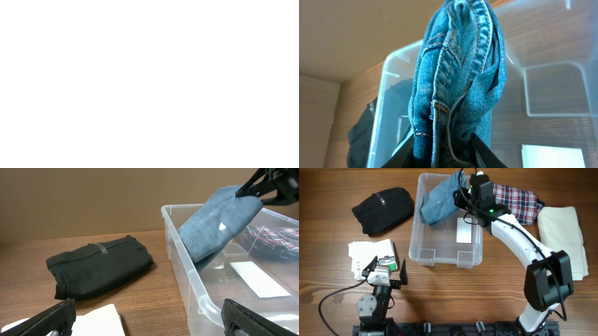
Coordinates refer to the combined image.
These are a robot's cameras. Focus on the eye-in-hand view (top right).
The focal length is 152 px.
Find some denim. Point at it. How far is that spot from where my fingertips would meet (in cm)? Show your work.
Where the fingertips would meet: at (446, 139), depth ≈ 9.5 cm
Denim: at (457, 79), depth ≈ 8.6 cm
Forward = object depth − fingertip depth = 8.6 − 9.5 = -0.9 cm
Right of the fingertips ≈ 0.6 cm
Down from the fingertips ≈ -3.7 cm
Distance = √(forward² + right² + down²) = √((-0.9)² + 0.6² + (-3.7)²) = 3.9 cm
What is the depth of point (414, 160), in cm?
7.0
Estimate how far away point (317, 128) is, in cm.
66.8
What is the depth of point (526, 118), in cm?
22.8
